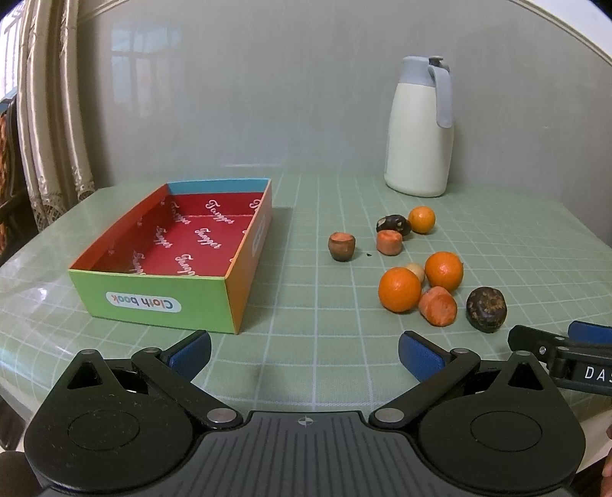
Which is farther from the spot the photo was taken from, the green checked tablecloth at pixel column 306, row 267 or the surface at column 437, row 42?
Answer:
The surface at column 437, row 42.
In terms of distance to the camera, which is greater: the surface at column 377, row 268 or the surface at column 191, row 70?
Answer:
The surface at column 191, row 70, it's more distant.
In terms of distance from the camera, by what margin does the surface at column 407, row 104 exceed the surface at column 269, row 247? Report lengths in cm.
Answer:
Looks like 7.7 cm.
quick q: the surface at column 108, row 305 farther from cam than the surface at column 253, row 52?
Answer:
no
